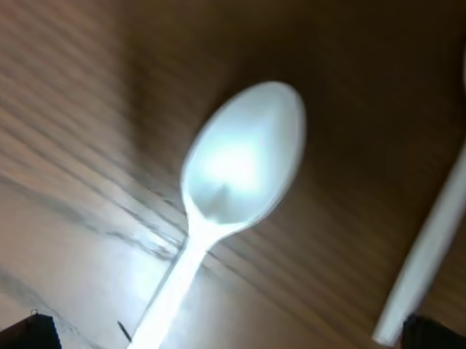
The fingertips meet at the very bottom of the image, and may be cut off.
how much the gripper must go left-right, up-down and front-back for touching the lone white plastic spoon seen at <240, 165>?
Travel 0.3 inches to the right, 0.9 inches up and 2.6 inches forward.
